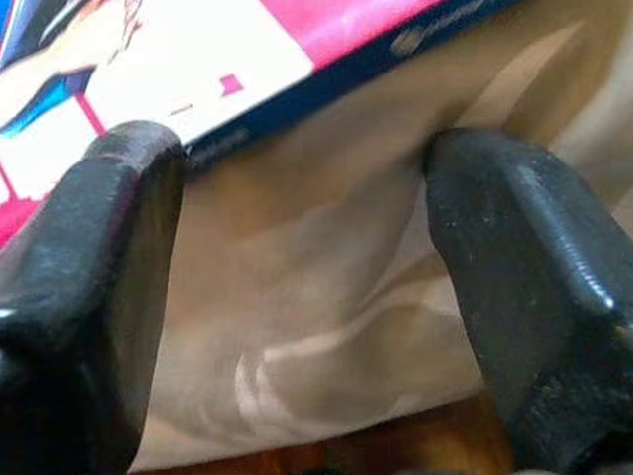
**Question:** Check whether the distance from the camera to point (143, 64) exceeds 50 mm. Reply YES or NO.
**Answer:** YES

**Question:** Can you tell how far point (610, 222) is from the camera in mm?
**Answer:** Estimated at 64 mm.

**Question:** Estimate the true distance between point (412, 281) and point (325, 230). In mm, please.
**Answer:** Looks like 24 mm.

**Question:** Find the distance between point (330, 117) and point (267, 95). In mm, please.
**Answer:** Approximately 12 mm.

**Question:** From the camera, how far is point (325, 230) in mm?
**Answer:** 110 mm from the camera.

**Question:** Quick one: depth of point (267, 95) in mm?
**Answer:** I'd estimate 92 mm.

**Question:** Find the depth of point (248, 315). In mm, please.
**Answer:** The depth is 128 mm.

